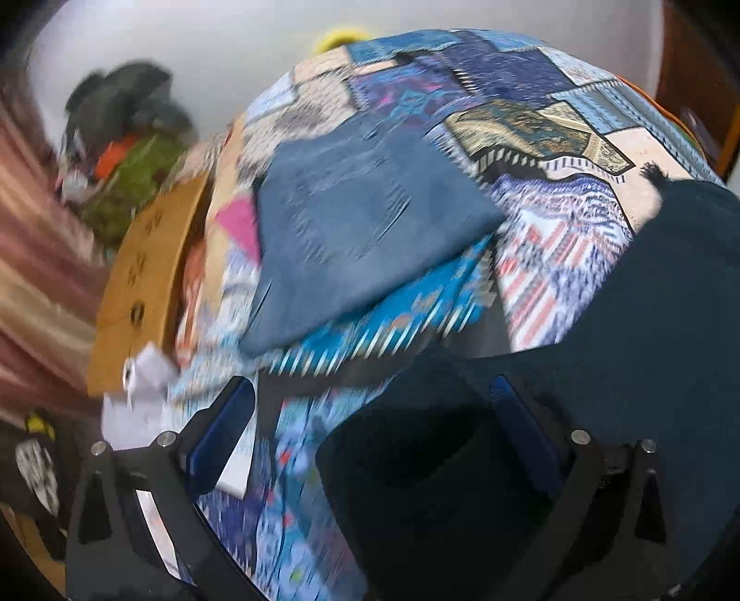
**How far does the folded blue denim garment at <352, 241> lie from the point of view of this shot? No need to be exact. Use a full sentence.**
The depth of the folded blue denim garment at <352, 241> is 233 mm.

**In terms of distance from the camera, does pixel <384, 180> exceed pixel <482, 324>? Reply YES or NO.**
YES

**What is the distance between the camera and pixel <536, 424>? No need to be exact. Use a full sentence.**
The camera sees pixel <536, 424> at a depth of 71 mm.

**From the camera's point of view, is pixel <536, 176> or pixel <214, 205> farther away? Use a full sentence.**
Ranking pixel <214, 205> and pixel <536, 176> by depth, the farther comes out as pixel <214, 205>.

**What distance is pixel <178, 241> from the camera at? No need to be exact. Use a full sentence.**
The z-distance from the camera to pixel <178, 241> is 435 mm.

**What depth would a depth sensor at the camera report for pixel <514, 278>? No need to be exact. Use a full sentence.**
As far as I can tell, pixel <514, 278> is 151 mm from the camera.

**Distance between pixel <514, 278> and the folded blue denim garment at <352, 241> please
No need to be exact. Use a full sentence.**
Measured point to point, pixel <514, 278> and the folded blue denim garment at <352, 241> are 134 mm apart.

